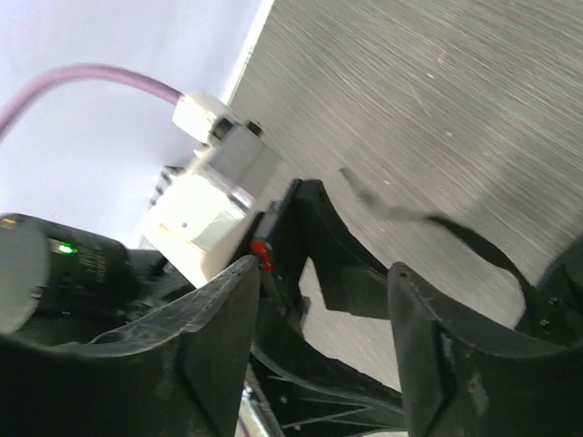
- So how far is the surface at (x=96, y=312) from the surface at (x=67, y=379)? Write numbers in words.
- seventeen centimetres
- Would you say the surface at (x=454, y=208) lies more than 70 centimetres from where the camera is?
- no
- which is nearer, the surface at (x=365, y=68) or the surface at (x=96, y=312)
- the surface at (x=96, y=312)
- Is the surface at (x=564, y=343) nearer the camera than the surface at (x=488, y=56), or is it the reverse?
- the surface at (x=564, y=343)
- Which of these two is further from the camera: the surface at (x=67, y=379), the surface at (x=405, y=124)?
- the surface at (x=405, y=124)
